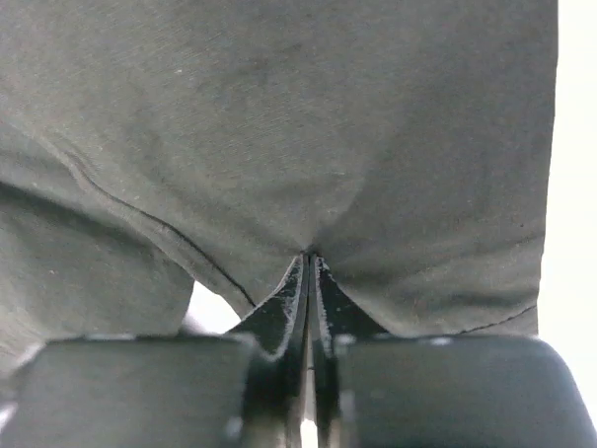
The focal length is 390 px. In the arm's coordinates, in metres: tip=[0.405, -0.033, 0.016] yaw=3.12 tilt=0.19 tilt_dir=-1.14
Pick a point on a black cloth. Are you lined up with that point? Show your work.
Black cloth: at (204, 127)
Spot straight below the gripper: (308, 265)
Gap right in the image ≈ -0.030 m
Gap up in the image ≈ 0.058 m
Image right, in the arm's axes = (cos(yaw), sin(yaw)) = (cos(3.12), sin(3.12)) = (-1.000, 0.022)
Image up, in the arm's axes = (-sin(yaw), cos(yaw)) = (-0.022, -1.000)
Move = gap right · image right + gap up · image up = -0.030 · (-1.000, 0.022) + 0.058 · (-0.022, -1.000) = (0.029, -0.059) m
Target = tip + move = (0.405, -0.033) + (0.029, -0.059) = (0.434, -0.092) m
Length of the move = √(0.029² + (-0.059)²) = 0.066 m
Lined up (within 0.02 m)? 0.066 ≥ 0.02, so no
